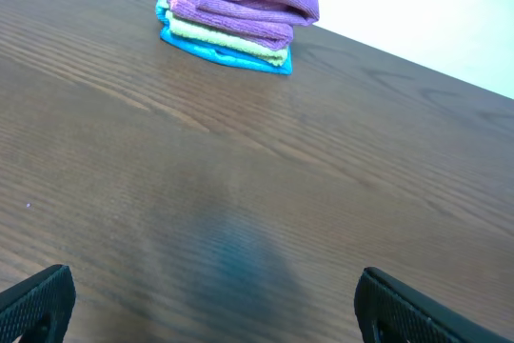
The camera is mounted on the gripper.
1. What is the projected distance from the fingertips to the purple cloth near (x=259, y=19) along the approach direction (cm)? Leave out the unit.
32.1
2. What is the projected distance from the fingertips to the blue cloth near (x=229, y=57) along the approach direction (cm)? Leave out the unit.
33.2
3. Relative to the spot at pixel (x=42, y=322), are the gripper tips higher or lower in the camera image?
higher
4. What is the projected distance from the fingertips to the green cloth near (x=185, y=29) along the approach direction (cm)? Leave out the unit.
32.3
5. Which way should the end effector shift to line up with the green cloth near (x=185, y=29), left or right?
left
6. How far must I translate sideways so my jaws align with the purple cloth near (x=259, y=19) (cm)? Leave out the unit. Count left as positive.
-5.4
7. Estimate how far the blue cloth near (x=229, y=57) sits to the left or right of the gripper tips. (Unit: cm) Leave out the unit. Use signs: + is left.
-2.2
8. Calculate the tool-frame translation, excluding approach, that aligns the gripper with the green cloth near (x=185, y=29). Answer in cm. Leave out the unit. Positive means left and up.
3.1, 6.4
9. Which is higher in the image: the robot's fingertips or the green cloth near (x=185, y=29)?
the green cloth near (x=185, y=29)
